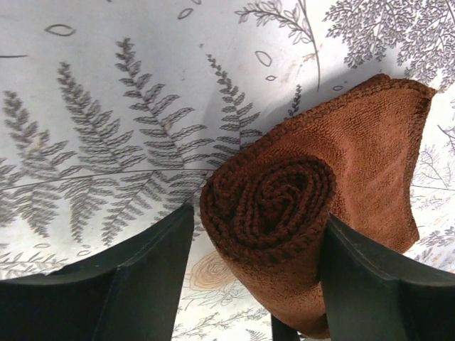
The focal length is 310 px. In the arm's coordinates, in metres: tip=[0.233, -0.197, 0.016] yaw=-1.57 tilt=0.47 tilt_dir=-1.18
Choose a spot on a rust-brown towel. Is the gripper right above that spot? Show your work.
Rust-brown towel: pixel (275, 179)
Going straight down, the gripper lands at: (252, 213)
Gap right in the image ≈ 0.010 m
Gap up in the image ≈ 0.023 m
Image right, in the arm's axes = (cos(yaw), sin(yaw)) = (cos(-1.57), sin(-1.57)) = (0.001, -1.000)
Image up, in the arm's axes = (-sin(yaw), cos(yaw)) = (1.000, 0.001)
Move = gap right × image right + gap up × image up = 0.010 × (0.001, -1.000) + 0.023 × (1.000, 0.001) = (0.023, -0.010) m
Target = tip + move = (0.233, -0.197) + (0.023, -0.010) = (0.256, -0.207) m
Length of the move = √(0.023² + (-0.010)²) = 0.025 m
Lined up (within 0.02 m)? 0.025 ≥ 0.02, so no
